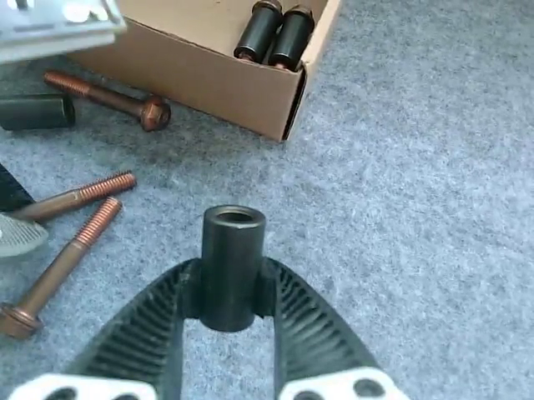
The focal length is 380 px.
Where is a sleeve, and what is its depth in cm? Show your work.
Position in the image: (232, 259)
Edges: (227, 332), (235, 205)
Apparent span = sqrt((235 - 227)^2 + (332 - 205)^2) = 127 px
True span: about 4.0 cm
Distance = focal length * true span / apparent span = 380 * 4.0 / 127 = 12.0 cm
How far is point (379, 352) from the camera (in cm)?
18.8
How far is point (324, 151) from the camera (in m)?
0.227
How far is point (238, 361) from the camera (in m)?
0.181
